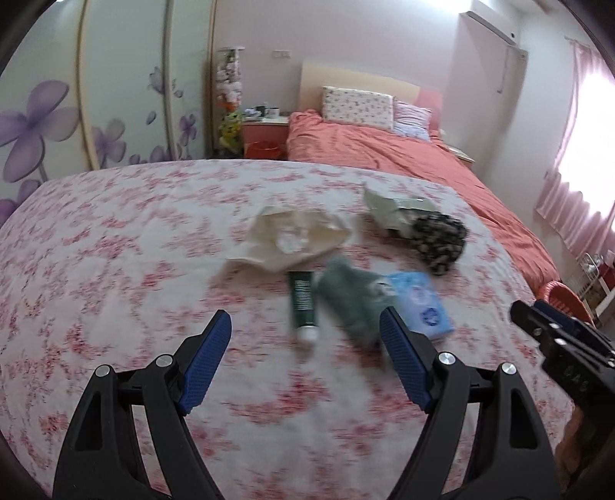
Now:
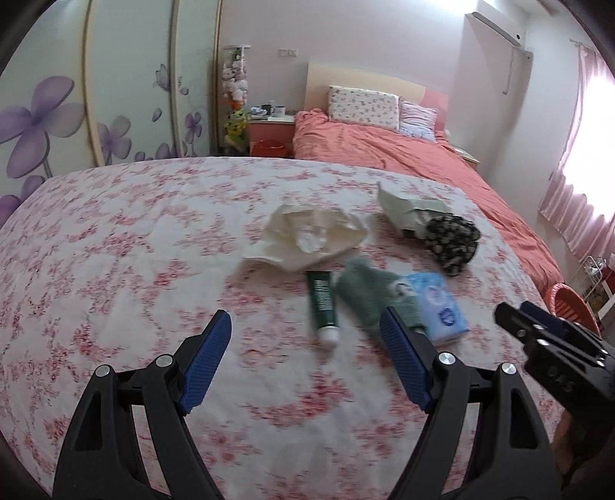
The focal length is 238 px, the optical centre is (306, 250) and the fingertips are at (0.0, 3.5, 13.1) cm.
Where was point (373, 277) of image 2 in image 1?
[353, 276]
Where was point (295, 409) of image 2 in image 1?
[273, 407]
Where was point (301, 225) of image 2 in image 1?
[281, 226]
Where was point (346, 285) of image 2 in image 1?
[328, 285]
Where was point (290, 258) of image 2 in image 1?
[272, 258]
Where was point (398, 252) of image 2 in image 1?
[383, 252]
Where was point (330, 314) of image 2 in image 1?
[310, 313]
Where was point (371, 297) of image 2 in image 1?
[352, 297]
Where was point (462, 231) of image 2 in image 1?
[448, 229]
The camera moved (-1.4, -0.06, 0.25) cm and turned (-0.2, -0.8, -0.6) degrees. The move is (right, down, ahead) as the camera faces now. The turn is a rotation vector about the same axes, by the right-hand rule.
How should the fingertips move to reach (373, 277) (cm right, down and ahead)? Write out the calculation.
Match in image 1: (353, 276)
Lens distortion: too large to triangulate
Depth ≈ 19.9 cm
Right of the camera ≈ 5.8 cm
Down from the camera ≈ 2.3 cm
From the fingertips = (right, down, depth) - fingertips = (5.8, 2.3, 19.9) - (0.0, 3.5, 13.1) = (5.8, -1.2, 6.8) cm
Between the fingers? no
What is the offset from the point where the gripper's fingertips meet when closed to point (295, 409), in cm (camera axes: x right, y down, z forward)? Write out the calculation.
Match in image 1: (273, 407)
Lens distortion: too large to triangulate
Depth ≈ 13.2 cm
Right of the camera ≈ -0.8 cm
Down from the camera ≈ 10.6 cm
From the fingertips = (right, down, depth) - fingertips = (-0.8, 10.6, 13.2) - (0.0, 3.5, 13.1) = (-0.8, 7.1, 0.1) cm
Between the fingers? no
